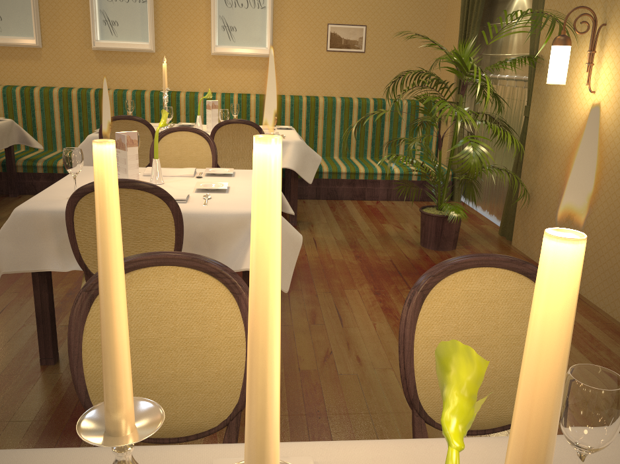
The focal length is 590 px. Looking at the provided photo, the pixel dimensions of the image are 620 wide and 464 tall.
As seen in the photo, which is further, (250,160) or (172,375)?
(250,160)

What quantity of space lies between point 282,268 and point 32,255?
1.06 metres

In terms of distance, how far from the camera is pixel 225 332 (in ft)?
4.50

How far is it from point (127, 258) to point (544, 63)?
12.8ft

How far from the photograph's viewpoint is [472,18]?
5806 millimetres

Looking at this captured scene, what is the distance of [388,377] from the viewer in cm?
272

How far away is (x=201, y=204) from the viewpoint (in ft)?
8.67

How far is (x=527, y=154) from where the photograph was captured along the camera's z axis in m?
4.59

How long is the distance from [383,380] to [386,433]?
1.32 ft

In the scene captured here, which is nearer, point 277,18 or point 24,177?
point 24,177

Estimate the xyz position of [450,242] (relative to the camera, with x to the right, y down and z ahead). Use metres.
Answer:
(1.11, 0.08, 4.61)

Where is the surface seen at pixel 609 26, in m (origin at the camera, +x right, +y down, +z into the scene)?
(1.82, -1.25, 3.53)

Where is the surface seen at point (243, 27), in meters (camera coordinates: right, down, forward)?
(-0.73, -2.26, 6.46)

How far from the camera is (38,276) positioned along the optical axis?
2.59 meters

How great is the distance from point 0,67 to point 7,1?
27.1 inches

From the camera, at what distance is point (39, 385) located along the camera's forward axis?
2.55m

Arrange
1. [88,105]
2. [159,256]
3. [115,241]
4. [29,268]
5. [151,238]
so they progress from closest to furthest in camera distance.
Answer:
[115,241] → [159,256] → [151,238] → [29,268] → [88,105]

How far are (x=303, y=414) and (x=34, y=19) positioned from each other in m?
5.53

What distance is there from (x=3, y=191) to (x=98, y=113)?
4.14ft

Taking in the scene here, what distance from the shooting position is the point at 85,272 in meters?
2.31

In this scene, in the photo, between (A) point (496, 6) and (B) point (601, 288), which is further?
(A) point (496, 6)

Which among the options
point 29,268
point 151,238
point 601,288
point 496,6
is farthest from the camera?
point 496,6

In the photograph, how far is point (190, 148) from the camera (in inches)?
152
